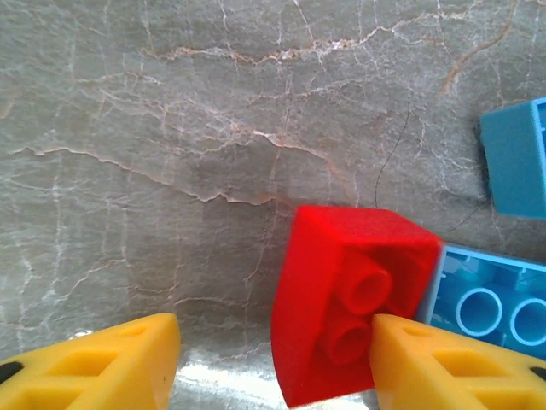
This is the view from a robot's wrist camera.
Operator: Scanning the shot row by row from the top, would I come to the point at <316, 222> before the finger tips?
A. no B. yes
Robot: B
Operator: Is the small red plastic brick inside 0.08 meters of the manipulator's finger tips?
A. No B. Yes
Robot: B
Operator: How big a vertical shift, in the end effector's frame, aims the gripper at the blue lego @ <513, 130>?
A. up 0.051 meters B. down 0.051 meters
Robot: A
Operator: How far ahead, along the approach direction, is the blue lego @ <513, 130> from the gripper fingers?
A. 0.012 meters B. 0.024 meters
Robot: B
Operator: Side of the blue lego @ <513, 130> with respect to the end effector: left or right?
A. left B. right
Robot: B
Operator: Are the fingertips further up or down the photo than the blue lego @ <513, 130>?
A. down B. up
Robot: A
